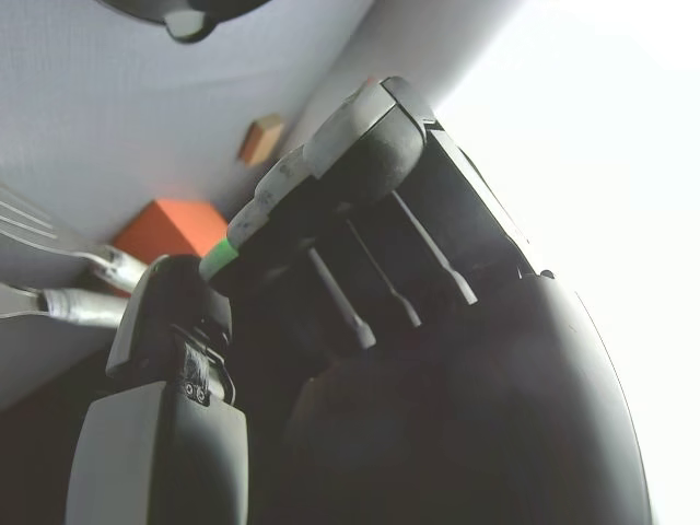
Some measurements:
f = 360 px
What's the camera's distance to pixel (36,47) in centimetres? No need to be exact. 15 centimetres.
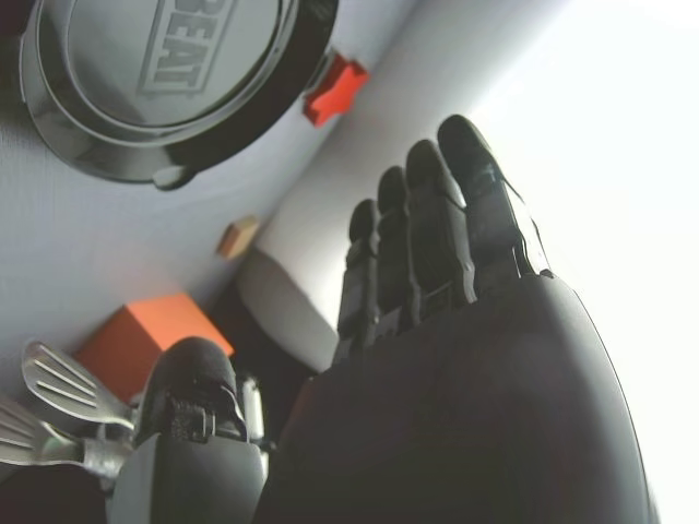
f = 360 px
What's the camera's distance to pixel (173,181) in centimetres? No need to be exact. 22 centimetres.
